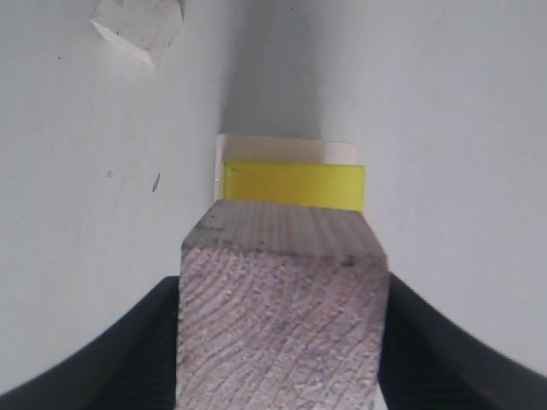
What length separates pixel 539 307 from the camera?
35.3 centimetres

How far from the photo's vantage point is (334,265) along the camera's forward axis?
0.10 metres

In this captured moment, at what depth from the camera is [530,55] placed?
1.147ft

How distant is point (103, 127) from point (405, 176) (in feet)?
0.75

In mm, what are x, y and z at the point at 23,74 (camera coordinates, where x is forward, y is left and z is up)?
(292, 171, 78)

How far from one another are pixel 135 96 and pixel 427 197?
0.773 ft

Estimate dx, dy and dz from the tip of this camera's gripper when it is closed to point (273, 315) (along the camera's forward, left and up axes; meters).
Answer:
(-0.015, 0.001, 0.002)

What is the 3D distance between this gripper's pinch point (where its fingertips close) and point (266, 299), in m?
0.02

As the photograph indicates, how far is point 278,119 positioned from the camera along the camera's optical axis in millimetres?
318

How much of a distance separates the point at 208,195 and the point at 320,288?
0.22 metres

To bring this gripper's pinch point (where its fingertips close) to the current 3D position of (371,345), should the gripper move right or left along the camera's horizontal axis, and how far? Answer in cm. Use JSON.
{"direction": "right", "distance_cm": 2.3}

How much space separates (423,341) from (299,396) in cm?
3.9

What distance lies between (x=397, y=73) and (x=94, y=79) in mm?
226

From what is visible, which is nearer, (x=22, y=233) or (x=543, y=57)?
(x=22, y=233)

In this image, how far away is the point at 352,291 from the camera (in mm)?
103

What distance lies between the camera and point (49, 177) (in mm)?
295

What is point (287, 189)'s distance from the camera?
174 millimetres

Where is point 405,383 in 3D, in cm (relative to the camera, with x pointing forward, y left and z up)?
(9.5, -3.0, -4.4)

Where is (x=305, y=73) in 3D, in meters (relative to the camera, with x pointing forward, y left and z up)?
(0.320, -0.025, 0.088)

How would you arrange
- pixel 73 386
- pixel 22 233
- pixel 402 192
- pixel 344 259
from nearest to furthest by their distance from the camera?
pixel 73 386, pixel 344 259, pixel 22 233, pixel 402 192

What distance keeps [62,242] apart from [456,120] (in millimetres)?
310

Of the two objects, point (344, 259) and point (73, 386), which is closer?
point (73, 386)

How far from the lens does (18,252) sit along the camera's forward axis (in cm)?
29.2

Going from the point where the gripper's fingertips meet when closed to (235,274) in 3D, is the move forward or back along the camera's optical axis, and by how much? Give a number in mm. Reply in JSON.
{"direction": "back", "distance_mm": 18}

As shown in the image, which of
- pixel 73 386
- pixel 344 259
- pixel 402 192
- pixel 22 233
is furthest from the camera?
pixel 402 192

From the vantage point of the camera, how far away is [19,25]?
29.2 centimetres

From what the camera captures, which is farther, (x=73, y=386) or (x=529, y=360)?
(x=529, y=360)
